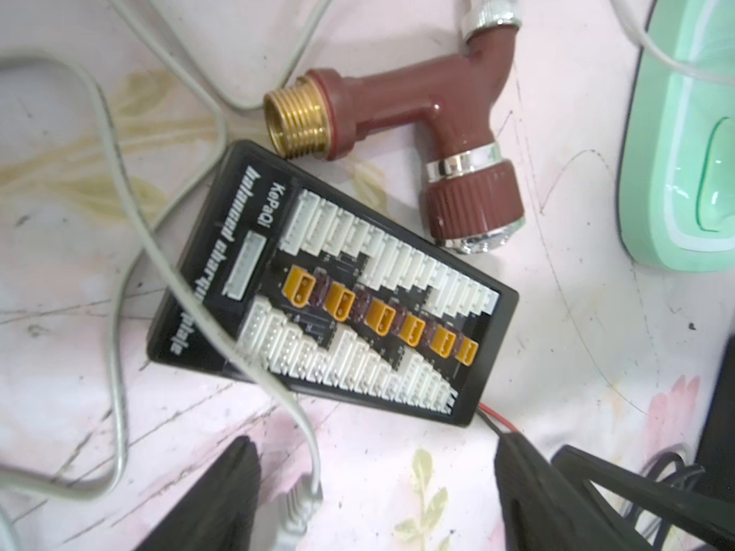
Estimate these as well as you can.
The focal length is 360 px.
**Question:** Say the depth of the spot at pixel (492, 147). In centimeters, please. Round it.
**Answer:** 13

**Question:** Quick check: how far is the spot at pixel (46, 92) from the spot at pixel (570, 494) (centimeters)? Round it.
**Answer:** 16

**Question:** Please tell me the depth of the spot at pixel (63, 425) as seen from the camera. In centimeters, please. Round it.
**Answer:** 12

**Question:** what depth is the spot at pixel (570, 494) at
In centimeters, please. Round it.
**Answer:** 7

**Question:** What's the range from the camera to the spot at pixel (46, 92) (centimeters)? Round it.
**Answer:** 10

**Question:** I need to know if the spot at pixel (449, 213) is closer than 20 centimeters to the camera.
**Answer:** yes

